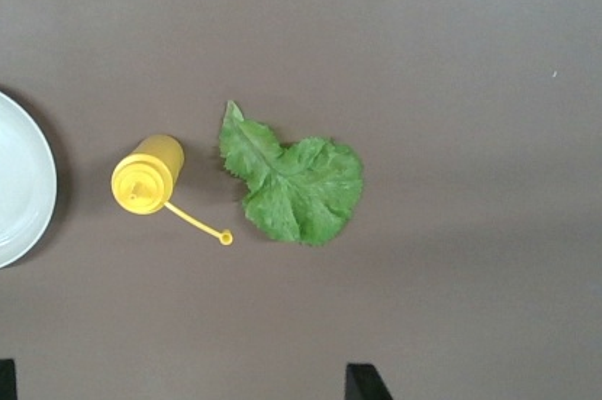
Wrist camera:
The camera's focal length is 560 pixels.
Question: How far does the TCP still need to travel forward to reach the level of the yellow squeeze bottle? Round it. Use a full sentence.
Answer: Depth-wise, along the approach, the yellow squeeze bottle lies in front of the fingers by 10 in.

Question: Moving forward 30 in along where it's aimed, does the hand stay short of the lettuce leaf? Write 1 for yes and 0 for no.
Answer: 0

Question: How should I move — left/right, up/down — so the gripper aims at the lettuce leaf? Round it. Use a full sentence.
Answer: You point straight at the lettuce leaf after moving 4 in right and 0 in up.

